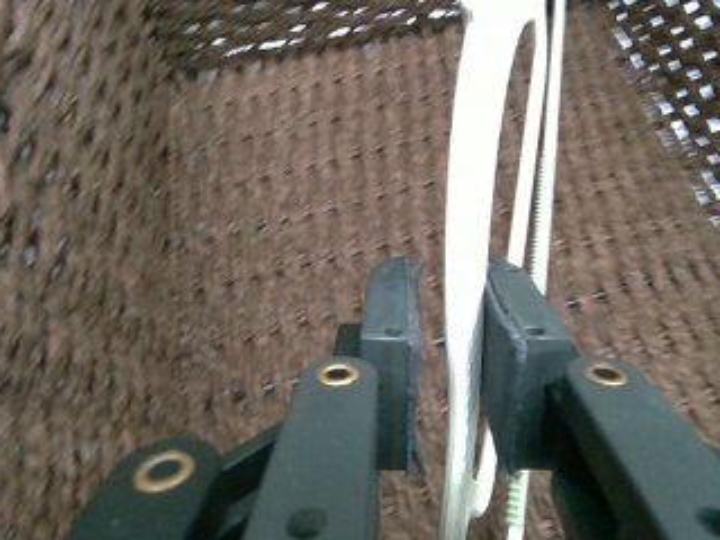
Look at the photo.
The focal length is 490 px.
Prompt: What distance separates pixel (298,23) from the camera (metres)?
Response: 0.263

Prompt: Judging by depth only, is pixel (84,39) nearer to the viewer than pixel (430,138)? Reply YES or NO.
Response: YES

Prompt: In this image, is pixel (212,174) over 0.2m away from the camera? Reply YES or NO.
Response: YES

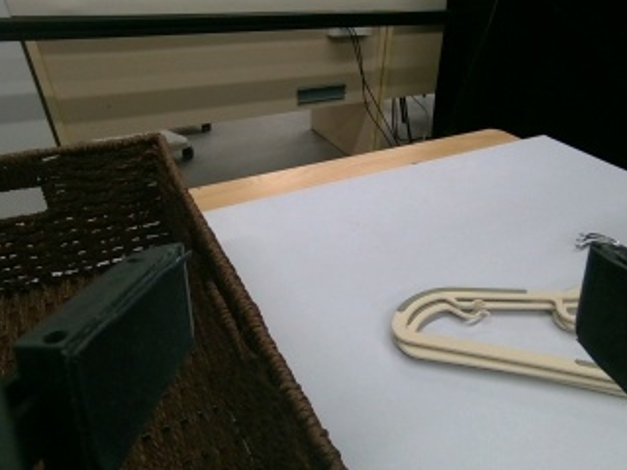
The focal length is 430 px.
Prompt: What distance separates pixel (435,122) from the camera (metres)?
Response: 1.637

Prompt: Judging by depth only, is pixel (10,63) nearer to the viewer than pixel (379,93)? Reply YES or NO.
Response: YES

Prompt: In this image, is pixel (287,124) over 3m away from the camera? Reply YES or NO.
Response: NO

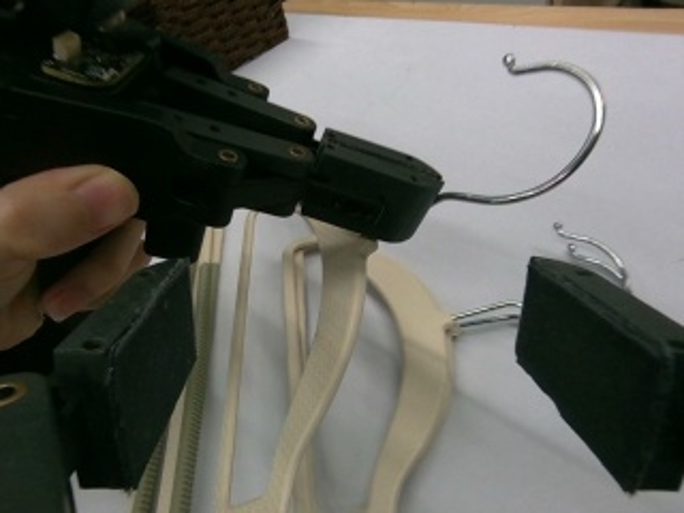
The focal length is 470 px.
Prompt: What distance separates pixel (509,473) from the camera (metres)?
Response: 0.168

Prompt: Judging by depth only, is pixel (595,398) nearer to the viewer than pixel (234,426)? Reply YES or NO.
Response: YES

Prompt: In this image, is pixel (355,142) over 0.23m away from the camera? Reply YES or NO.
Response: NO

